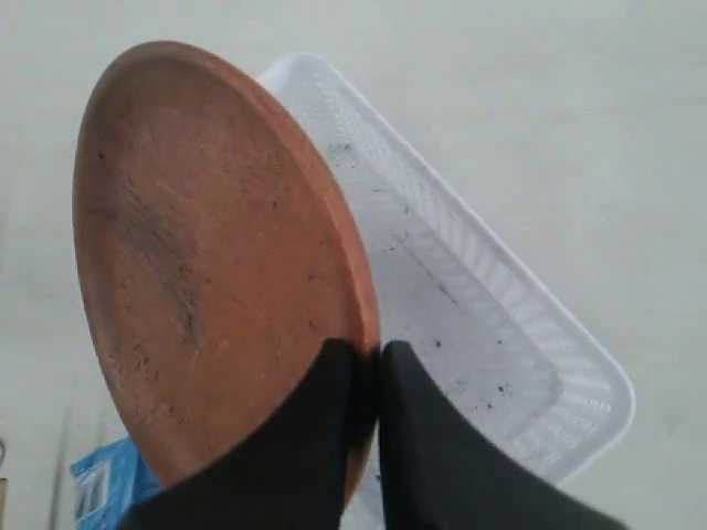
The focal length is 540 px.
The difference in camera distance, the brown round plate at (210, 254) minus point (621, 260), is -0.132 m.
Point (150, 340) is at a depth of 0.191 m.
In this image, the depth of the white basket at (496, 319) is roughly 0.299 m.
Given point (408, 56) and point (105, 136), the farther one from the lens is point (408, 56).
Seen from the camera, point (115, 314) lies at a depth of 0.204 m.
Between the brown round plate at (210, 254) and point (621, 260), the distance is 0.228 m.
